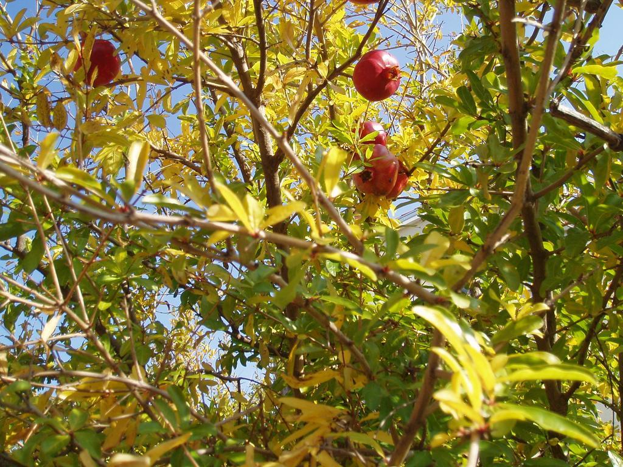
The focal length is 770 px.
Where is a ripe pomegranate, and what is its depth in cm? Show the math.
Pixel: (377, 75)
Opposite edges: (369, 100), (384, 50)
Size in the image = sqrt((384 - 369)^2 + (100 - 50)^2) = 52 px
Real size ≈ 7.3 cm
Depth = focal length * real size / size in the image = 770 * 7.3 / 52 = 108.1 cm
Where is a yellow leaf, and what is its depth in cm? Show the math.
Pixel: (311, 379)
Opposite edges: (285, 382), (339, 374)
Size in the image = sqrt((339 - 285)^2 + (382 - 374)^2) = 55 px
Real size ≈ 5.1 cm
Depth = focal length * real size / size in the image = 770 * 5.1 / 55 = 71.4 cm
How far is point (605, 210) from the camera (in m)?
0.82
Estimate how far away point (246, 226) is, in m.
0.57
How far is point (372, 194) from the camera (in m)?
1.08
